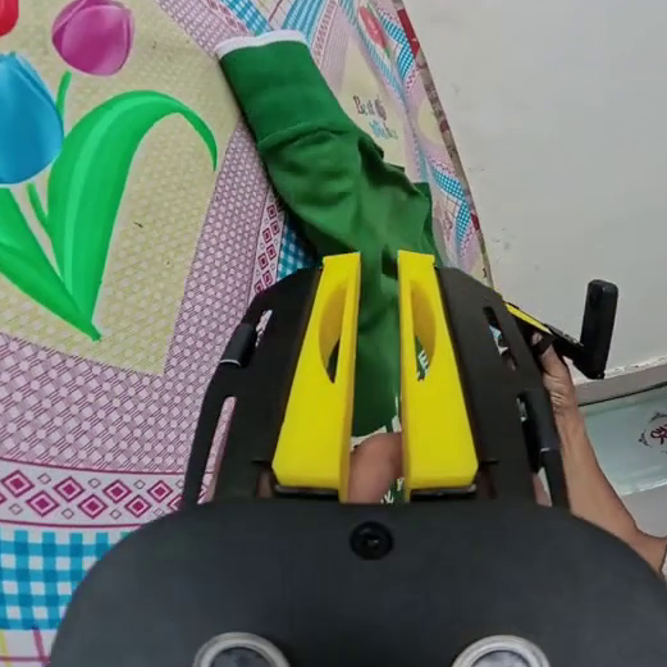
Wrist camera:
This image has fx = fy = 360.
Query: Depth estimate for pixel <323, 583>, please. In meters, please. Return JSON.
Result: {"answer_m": 0.049}
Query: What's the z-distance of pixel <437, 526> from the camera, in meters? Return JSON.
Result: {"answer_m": 0.054}
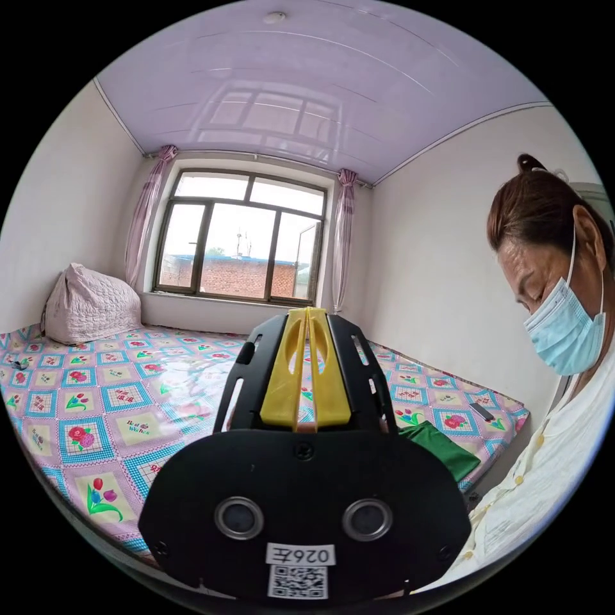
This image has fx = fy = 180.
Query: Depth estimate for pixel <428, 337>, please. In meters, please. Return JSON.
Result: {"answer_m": 1.884}
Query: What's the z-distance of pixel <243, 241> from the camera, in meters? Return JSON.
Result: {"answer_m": 2.509}
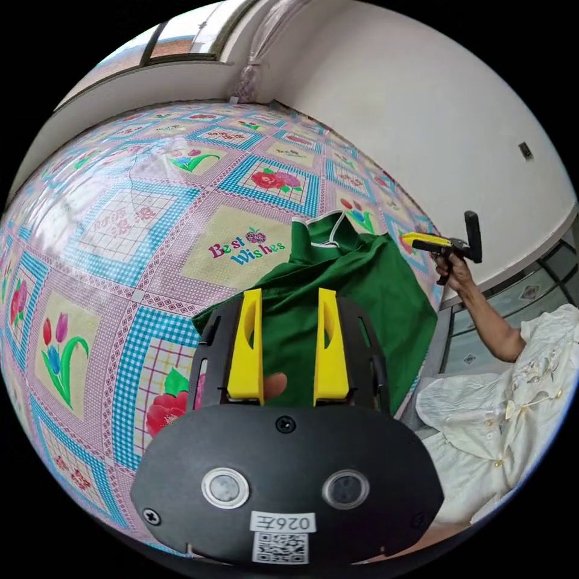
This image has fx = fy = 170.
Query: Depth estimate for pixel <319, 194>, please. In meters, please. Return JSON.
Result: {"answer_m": 0.594}
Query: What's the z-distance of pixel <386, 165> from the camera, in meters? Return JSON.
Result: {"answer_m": 1.094}
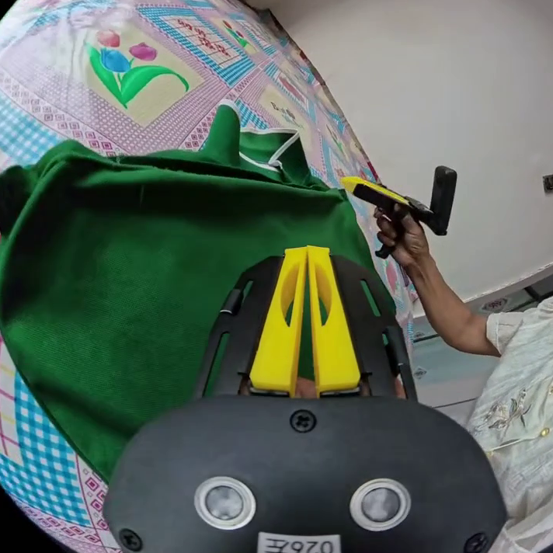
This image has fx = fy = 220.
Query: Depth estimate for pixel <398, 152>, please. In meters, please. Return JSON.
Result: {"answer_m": 1.169}
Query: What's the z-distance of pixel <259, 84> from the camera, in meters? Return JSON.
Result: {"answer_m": 0.485}
